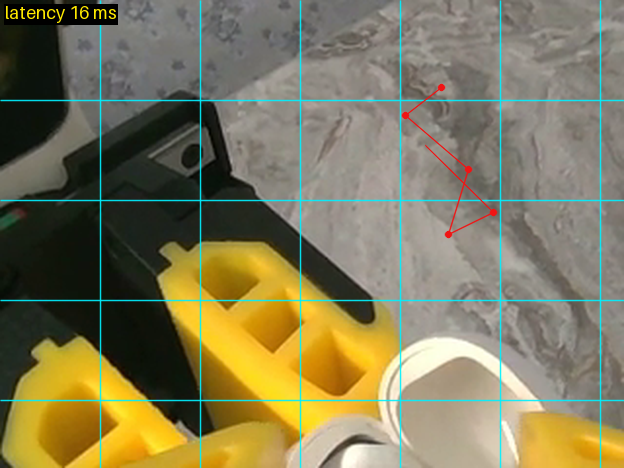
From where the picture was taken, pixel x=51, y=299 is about 15.0 cm away.
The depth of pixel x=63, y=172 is 15.8 cm.
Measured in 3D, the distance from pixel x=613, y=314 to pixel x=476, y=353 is 37.2 cm.
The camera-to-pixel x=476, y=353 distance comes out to 10.1 cm.
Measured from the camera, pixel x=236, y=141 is 64.9 cm away.
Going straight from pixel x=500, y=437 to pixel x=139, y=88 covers 66.9 cm.
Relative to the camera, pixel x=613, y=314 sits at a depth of 43.8 cm.
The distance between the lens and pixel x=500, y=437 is 10.5 cm.
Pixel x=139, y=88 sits 72.6 cm from the camera.
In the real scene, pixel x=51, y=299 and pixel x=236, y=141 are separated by 50.7 cm, point to point.
